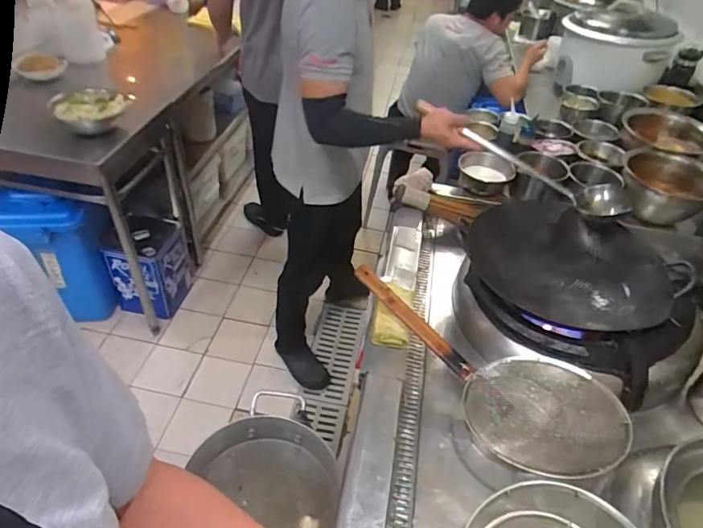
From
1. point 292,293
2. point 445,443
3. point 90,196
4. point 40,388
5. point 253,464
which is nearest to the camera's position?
point 40,388

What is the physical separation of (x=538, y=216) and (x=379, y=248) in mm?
1271

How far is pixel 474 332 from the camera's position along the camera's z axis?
1100mm

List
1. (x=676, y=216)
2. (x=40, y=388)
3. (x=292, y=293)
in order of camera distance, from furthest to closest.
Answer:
(x=292, y=293) → (x=676, y=216) → (x=40, y=388)

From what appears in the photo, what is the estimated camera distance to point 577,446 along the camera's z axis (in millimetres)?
836

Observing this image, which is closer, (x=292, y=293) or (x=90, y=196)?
(x=90, y=196)

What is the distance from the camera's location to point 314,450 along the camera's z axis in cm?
102.4

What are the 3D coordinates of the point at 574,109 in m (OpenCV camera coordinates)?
(0.762, -0.526, 1.610)

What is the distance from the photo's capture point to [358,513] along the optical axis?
29.18 inches

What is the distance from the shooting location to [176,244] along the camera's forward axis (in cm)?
189.9

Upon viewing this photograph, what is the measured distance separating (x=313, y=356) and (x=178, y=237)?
0.721m

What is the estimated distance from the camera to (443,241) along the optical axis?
4.438 feet

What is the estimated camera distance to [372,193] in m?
2.703

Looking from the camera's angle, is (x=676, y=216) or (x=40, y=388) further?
(x=676, y=216)

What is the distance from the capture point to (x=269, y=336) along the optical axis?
187.7 cm

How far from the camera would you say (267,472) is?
999 millimetres

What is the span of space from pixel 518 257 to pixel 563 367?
12.41 inches

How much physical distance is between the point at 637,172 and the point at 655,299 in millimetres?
593

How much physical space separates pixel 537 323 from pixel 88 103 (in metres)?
1.359

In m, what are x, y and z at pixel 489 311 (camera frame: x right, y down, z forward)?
(0.307, 0.105, 1.048)

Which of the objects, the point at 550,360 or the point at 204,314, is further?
the point at 204,314

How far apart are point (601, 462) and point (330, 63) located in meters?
0.954

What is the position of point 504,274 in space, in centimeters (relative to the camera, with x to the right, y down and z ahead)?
(38.1, 2.7, 117.1)
